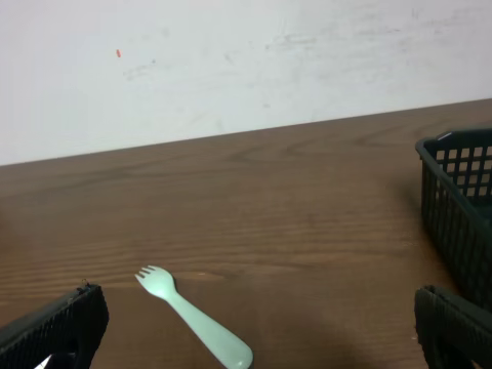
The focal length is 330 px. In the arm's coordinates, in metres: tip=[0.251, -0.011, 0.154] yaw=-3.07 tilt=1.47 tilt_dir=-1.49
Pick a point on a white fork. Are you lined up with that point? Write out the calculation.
White fork: pixel (220, 341)
Spot straight below the gripper: below the image
Gap right in the image: about -0.047 m
Gap up in the image: about 0.096 m
Image right, in the arm's axes = (cos(yaw), sin(yaw)) = (cos(-3.07), sin(-3.07)) = (-0.997, -0.072)
Image up, in the arm's axes = (-sin(yaw), cos(yaw)) = (0.072, -0.997)
Move = gap right * image right + gap up * image up = -0.047 * (-0.997, -0.072) + 0.096 * (0.072, -0.997) = (0.054, -0.092) m
Target = tip + move = (0.251, -0.011) + (0.054, -0.092) = (0.305, -0.103) m
Length of the move = sqrt(0.054^2 + (-0.092)^2) = 0.107 m
Lined up (within 0.02 m)? 0.107 >= 0.02, so no
